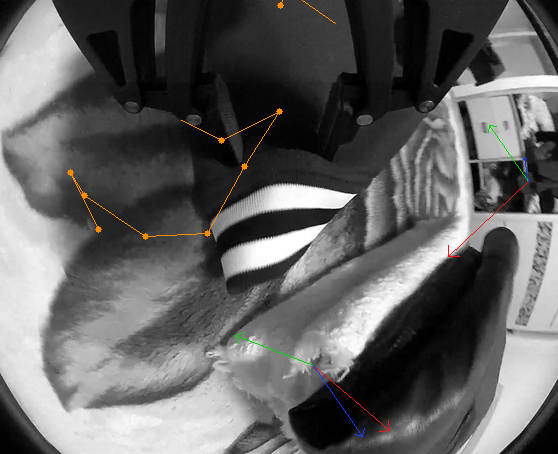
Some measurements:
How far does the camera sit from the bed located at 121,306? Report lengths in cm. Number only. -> 9.6
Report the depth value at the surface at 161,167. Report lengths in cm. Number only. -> 11.2
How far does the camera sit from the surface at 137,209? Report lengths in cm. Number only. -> 10.6
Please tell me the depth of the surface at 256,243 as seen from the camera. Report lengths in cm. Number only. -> 10.8
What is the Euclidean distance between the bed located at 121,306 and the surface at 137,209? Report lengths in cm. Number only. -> 6.2
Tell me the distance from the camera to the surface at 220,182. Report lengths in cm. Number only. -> 11.1
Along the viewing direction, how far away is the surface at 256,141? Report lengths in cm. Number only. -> 11.2
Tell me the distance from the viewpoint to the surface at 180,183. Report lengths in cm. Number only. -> 11.8
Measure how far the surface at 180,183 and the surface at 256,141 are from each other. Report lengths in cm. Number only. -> 5.2
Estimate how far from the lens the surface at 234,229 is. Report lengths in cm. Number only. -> 11.0
